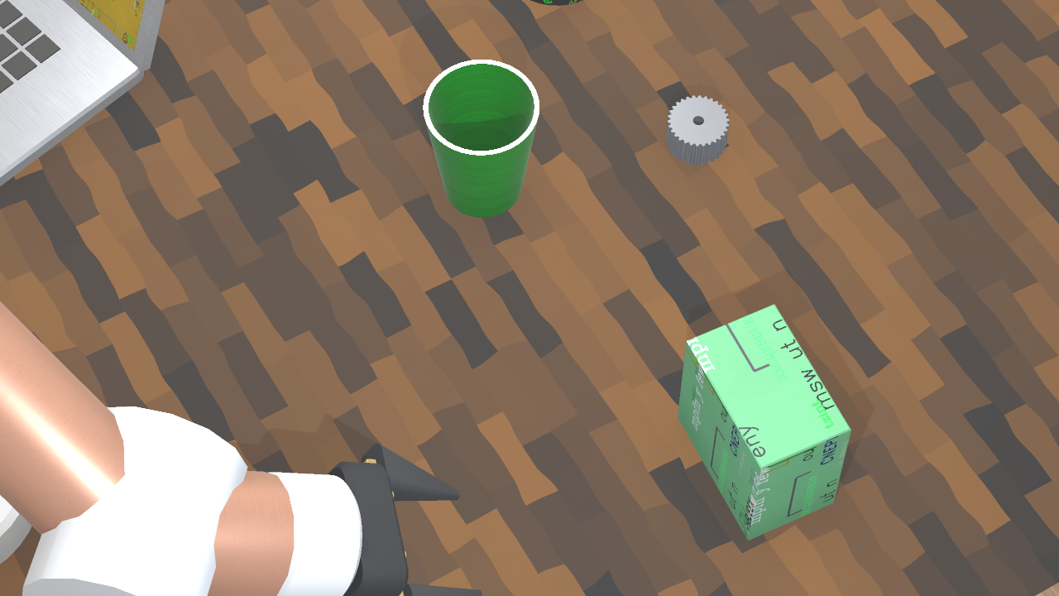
<question>Would the cup at 481,122 be farther from the viewpoint than the spot at pixel 333,519? (Y/N)</question>
<answer>Y</answer>
<question>What's the distance between the gear at 697,130 and the spot at pixel 872,170? No need to be exact. Use a full sentence.</question>
<answer>The Euclidean distance from the gear at 697,130 to the spot at pixel 872,170 measures 0.1 m.</answer>
<question>Distance from camera to the box at 762,421: does it exceed 2 m? (Y/N)</question>
<answer>N</answer>
